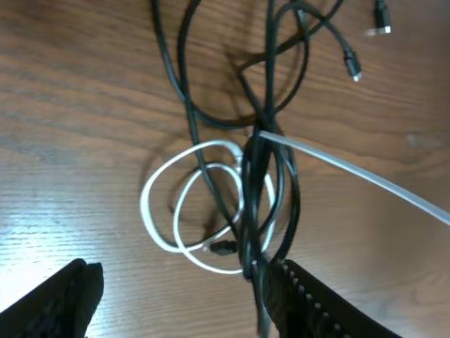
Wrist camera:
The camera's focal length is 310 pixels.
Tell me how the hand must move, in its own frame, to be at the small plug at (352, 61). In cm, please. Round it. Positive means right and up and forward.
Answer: (15, 4, 22)
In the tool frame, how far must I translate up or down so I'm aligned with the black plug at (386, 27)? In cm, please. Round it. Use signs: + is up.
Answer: 7
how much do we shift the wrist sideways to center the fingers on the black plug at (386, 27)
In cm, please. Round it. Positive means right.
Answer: 19
